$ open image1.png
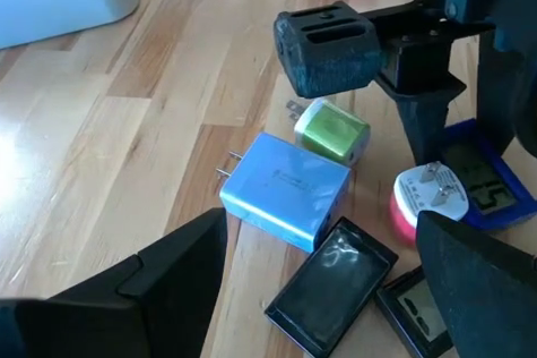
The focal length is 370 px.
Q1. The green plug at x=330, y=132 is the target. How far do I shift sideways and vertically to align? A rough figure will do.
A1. Centering the claw on the green plug at x=330, y=132 means moving it 13 millimetres right and 5 millimetres up.

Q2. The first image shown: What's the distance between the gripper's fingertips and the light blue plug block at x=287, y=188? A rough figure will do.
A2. The Euclidean distance from the gripper fingertips to the light blue plug block at x=287, y=188 is 79 millimetres.

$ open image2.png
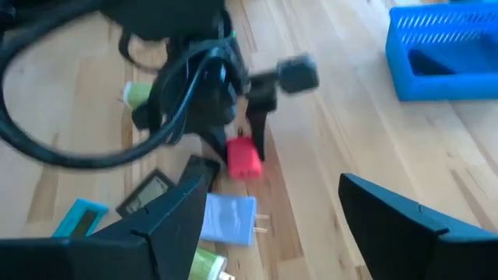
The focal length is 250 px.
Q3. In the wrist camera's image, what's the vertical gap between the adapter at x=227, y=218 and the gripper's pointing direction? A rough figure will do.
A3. Seen from the wrist camera, the adapter at x=227, y=218 sits off the gripper axis vertically, at 104 millimetres down.

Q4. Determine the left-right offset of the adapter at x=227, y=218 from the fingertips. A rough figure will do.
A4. For the fingers to line up with the adapter at x=227, y=218, the hand should shift 37 millimetres left.

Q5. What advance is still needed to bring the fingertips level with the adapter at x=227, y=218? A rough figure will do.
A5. Moving straight along its axis, the tool tip reaches the level of the adapter at x=227, y=218 after 110 millimetres.

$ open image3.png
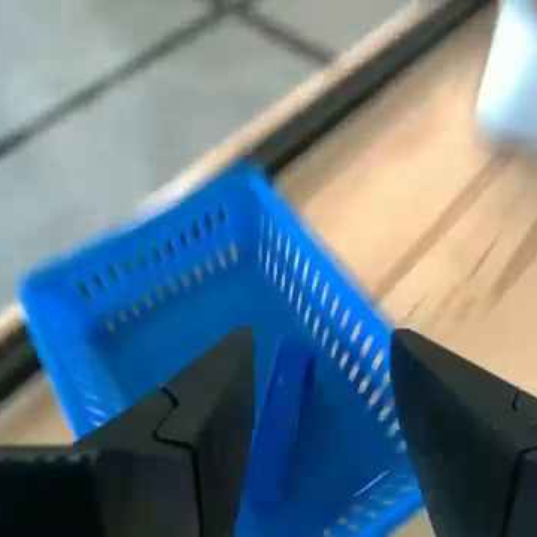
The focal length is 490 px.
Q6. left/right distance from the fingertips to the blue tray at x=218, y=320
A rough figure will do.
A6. Measured left/right from the fingertips, the blue tray at x=218, y=320 sits 43 millimetres left.

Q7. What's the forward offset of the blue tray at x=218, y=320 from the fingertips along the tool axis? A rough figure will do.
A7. In the gripper's forward direction, the gap from the tips to the blue tray at x=218, y=320 measures 139 millimetres.

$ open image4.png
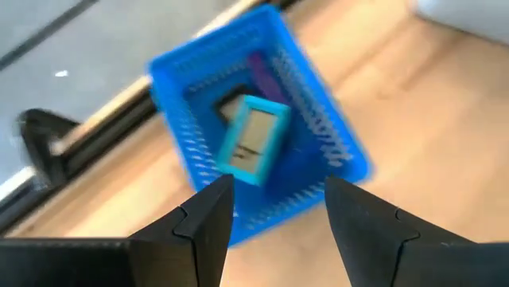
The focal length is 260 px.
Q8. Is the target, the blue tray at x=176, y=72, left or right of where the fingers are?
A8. Relative to my fingers, the blue tray at x=176, y=72 is on my left.

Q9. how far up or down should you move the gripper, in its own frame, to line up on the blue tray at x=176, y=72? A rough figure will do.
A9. Aligning the fingers with the blue tray at x=176, y=72, as seen in the wrist camera, takes a vertical move of 39 millimetres up.

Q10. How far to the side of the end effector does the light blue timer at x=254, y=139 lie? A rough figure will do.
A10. The off-center distance of the light blue timer at x=254, y=139 from the gripper centerline is 12 millimetres left.

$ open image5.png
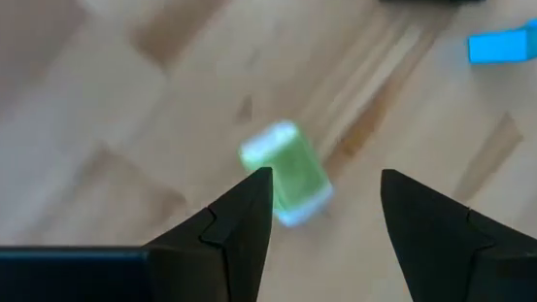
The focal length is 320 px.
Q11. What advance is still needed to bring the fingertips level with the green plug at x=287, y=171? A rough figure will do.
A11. Ignoring sideways offset, the green plug at x=287, y=171 is ahead of the fingertips along the gripper's axis by 25 millimetres.

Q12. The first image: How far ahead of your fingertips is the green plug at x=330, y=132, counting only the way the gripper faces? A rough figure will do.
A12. The remaining forward travel before the fingers are even with the green plug at x=330, y=132 is 101 millimetres.

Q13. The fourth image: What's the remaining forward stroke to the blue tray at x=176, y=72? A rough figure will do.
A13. In the gripper's forward direction, the gap from the tips to the blue tray at x=176, y=72 measures 131 millimetres.

